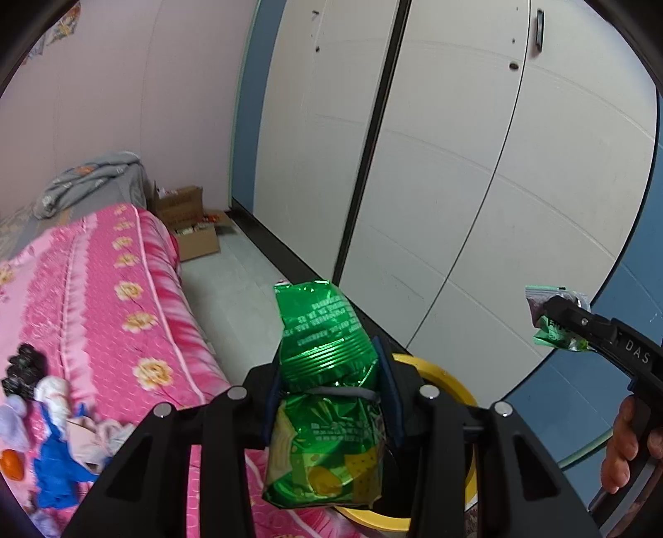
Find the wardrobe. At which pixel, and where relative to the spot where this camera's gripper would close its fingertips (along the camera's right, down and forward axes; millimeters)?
(456, 166), offset (313, -324, 403)

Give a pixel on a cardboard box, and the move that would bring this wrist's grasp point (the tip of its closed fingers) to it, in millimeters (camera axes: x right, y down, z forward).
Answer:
[195,236], offset (-773, -293, 1158)

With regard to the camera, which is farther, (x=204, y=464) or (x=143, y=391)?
(x=143, y=391)

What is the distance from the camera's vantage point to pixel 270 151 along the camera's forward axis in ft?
3.65

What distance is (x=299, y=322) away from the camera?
93mm

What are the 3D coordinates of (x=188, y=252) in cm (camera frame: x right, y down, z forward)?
(-81.3, -16.6, 128.2)

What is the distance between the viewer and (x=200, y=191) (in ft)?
4.05

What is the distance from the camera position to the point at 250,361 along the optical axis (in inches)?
36.24

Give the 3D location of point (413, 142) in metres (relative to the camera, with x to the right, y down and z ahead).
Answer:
(0.225, -0.381, 0.598)

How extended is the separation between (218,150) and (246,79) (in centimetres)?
50.8

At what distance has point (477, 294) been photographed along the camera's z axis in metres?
0.59

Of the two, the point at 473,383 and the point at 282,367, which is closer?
the point at 282,367

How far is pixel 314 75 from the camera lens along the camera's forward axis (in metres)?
0.75

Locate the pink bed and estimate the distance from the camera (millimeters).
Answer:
(124, 298), 304 millimeters

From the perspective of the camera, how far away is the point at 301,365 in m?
0.09

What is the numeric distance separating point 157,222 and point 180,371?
53.6 centimetres

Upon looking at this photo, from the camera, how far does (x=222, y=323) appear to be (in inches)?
40.58

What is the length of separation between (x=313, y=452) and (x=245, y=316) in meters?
1.10

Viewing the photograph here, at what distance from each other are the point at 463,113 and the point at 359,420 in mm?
675

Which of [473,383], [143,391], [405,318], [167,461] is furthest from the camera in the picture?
[405,318]

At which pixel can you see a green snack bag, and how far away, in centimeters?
[327, 414], 7.8 centimeters
